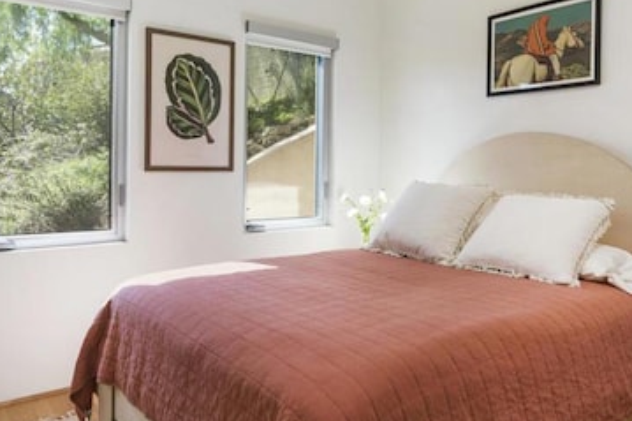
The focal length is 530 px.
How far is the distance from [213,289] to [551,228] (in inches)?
57.0

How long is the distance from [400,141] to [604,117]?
56.3 inches

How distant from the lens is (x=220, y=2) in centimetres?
314

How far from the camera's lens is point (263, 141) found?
11.5 ft

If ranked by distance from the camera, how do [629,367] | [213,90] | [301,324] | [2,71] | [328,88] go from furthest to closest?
1. [328,88]
2. [213,90]
3. [2,71]
4. [629,367]
5. [301,324]

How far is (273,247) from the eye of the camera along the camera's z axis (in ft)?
11.6

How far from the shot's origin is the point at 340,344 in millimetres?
1357

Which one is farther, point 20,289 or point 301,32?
point 301,32

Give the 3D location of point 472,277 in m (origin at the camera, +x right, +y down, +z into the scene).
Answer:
(0.65, 0.27, 2.26)

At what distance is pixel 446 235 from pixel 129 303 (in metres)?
1.50

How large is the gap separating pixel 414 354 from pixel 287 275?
95 centimetres

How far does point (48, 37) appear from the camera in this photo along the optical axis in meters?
2.69

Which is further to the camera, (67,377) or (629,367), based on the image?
(67,377)

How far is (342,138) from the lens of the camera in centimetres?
380

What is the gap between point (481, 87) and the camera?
324 centimetres

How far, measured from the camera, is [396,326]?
4.90ft

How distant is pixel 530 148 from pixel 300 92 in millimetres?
1579

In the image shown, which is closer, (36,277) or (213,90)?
(36,277)

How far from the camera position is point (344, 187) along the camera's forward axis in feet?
12.6

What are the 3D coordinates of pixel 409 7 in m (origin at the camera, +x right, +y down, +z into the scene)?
(0.66, -1.45, 3.71)

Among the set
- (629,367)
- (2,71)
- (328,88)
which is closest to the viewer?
(629,367)

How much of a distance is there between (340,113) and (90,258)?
1905 mm

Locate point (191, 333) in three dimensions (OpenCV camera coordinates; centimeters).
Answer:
(-36, 35, 159)
